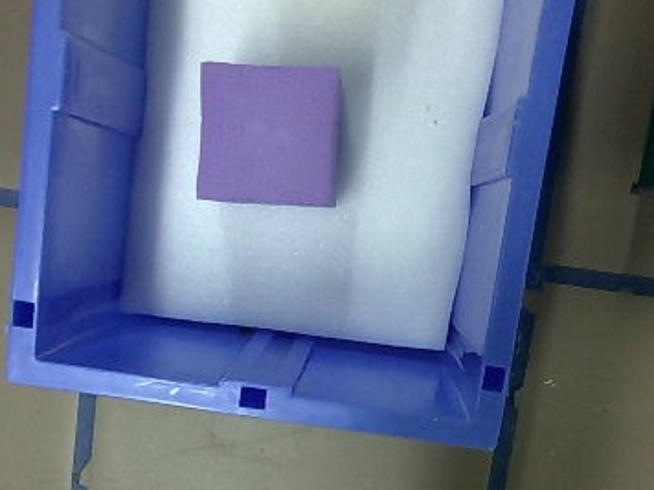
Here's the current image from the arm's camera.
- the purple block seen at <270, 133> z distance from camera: 37 centimeters
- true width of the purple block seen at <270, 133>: 6 centimeters
